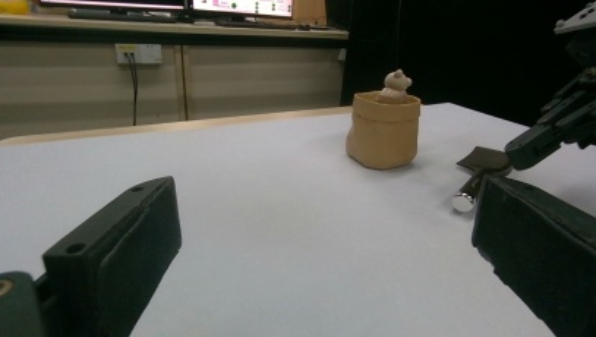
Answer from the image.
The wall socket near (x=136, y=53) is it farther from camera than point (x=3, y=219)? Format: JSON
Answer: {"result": true}
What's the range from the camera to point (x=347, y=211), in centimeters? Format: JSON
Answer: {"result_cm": 28.6}
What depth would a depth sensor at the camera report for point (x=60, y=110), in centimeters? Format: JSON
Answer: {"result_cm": 123.7}
